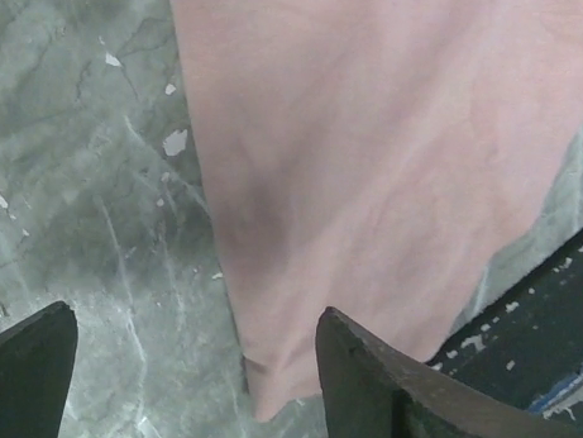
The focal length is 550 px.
Operator: From the camera's viewpoint, is point (10,206) closer in than point (191,310)? Return a boolean.
Robot: True
Operator: distance from point (228,301) to point (137,252), in centimetres? Reply in plain English.
Robot: Around 3.7 centimetres, point to point.
Operator: Seen from the camera, which is farther off, point (572,123) or point (137,252)? Reply in plain English.
Robot: point (572,123)
